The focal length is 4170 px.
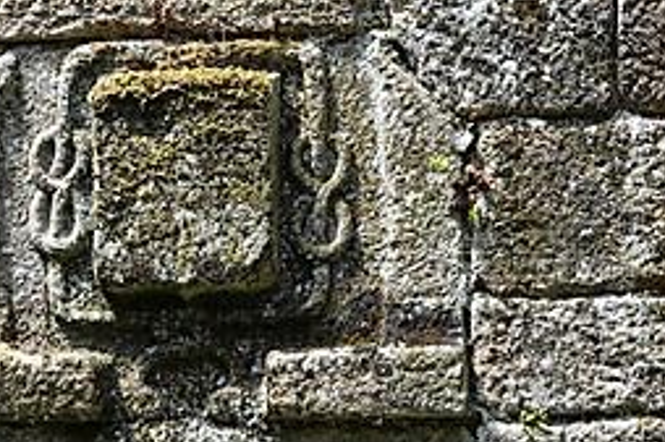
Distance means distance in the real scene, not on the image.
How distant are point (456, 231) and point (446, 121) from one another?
197 millimetres

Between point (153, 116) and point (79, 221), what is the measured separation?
0.25m

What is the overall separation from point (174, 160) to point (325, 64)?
0.38 metres

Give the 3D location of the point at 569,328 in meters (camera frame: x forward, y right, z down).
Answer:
(6.85, 0.39, 0.18)

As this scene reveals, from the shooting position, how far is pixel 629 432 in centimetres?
676

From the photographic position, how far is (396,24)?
278 inches

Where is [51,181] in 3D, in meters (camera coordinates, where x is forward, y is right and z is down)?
(7.00, -0.47, -0.07)

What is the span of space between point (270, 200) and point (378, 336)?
292 mm

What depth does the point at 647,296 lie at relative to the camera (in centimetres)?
686

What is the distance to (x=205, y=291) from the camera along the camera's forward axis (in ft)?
22.3

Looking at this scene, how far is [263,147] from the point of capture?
22.4 feet

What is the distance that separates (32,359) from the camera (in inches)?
271

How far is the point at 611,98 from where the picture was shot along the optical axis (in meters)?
6.97

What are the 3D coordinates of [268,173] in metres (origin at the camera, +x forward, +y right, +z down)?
(6.82, -0.10, -0.08)

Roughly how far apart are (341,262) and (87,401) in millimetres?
482

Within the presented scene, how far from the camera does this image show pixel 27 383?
685 centimetres

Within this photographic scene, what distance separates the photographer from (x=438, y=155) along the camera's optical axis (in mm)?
6967

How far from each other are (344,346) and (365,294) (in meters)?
0.10
